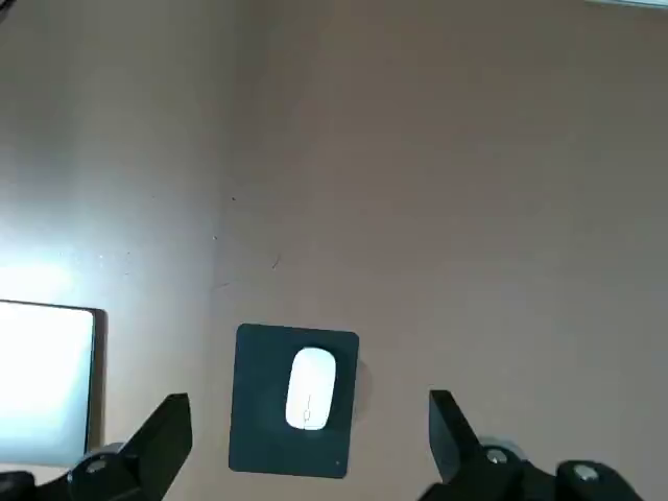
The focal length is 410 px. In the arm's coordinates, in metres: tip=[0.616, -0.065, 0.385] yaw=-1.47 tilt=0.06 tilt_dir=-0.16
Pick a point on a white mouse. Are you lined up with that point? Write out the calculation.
White mouse: at (314, 364)
Spot straight below the gripper: (325, 276)
Error right in the picture ≈ -0.014 m
Error up in the picture ≈ -0.111 m
Picture right, in the arm's axes = (cos(yaw), sin(yaw)) = (cos(-1.47), sin(-1.47)) = (0.101, -0.995)
Picture up, in the arm's axes = (-sin(yaw), cos(yaw)) = (0.995, 0.101)
Move = error right × picture right + error up × picture up = -0.014 × (0.101, -0.995) + (-0.111) × (0.995, 0.101) = (-0.112, 0.003) m
New position = tip + move = (0.616, -0.065) + (-0.112, 0.003) = (0.504, -0.062) m
Distance to move = √((-0.112)² + 0.003²) = 0.112 m
Lined up (within 0.02 m)? 0.112 ≥ 0.02, so no
